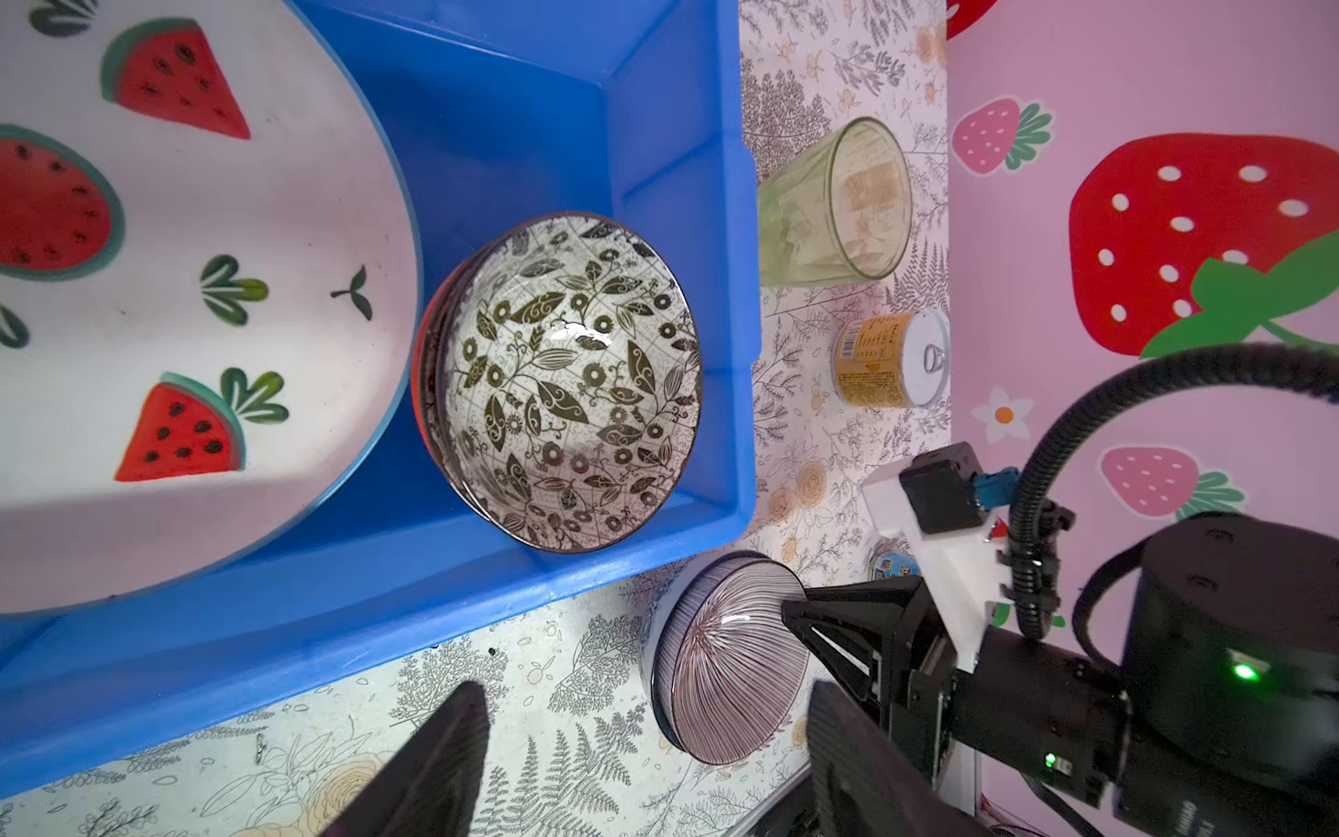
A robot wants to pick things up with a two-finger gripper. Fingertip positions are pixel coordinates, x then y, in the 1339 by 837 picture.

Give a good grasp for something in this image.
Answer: [[889, 416], [891, 303]]

